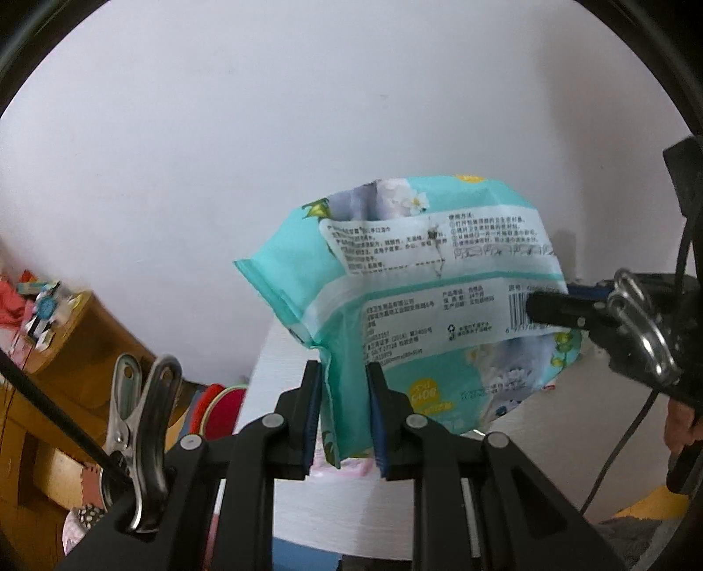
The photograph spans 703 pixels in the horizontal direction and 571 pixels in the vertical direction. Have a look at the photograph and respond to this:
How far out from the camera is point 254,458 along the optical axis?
6.2 centimetres

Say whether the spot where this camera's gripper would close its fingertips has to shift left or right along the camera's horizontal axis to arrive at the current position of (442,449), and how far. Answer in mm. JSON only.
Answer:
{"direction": "right", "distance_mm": 29}

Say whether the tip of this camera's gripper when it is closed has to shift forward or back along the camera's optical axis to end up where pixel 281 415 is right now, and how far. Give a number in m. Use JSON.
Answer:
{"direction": "back", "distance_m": 0.043}

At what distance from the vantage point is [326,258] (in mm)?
120

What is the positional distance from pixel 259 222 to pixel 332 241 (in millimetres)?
291

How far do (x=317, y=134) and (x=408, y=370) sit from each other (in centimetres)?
26.5

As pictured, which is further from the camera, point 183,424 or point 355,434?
point 183,424

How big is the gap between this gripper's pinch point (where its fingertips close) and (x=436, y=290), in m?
0.064

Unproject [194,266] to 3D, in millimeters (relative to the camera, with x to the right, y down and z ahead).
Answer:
(-291, -64, 467)

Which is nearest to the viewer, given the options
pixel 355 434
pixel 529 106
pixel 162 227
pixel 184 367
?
pixel 355 434

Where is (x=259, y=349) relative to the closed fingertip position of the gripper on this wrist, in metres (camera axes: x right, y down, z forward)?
(-0.229, 0.103, 0.566)

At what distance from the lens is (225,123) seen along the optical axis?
0.252 m

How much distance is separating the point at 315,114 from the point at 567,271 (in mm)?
451

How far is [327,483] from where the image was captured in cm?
26.9

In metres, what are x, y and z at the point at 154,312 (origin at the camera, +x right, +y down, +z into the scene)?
(-0.563, 0.040, 0.657)

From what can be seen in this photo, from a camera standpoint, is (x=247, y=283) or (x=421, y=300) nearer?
(x=421, y=300)

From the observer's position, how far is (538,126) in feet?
0.653

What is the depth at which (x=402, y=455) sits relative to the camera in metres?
0.070

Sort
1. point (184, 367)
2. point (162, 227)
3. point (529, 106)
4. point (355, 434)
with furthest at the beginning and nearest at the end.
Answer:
point (184, 367), point (162, 227), point (529, 106), point (355, 434)

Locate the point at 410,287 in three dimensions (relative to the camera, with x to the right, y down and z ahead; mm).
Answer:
(34, -6, 134)

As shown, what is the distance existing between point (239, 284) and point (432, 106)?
1.431 ft

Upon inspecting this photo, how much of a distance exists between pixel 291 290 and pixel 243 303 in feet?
1.507

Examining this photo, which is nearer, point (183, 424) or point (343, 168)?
point (343, 168)

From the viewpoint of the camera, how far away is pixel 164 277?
1.680 feet

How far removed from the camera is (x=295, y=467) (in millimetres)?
68

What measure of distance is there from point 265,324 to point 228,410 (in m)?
0.372

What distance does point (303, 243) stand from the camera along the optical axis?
120 mm
